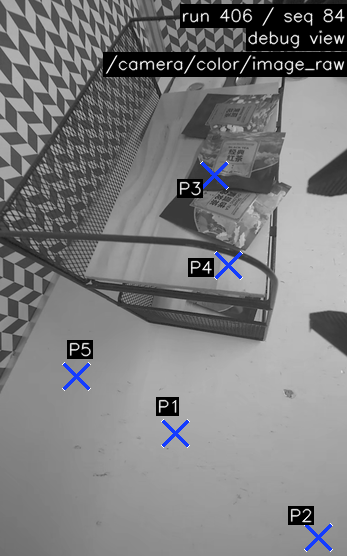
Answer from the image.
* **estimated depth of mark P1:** 0.294 m.
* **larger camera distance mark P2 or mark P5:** Mark P5.
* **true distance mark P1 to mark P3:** 0.310 m.
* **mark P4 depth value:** 0.207 m.
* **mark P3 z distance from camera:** 0.240 m.
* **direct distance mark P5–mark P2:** 0.318 m.
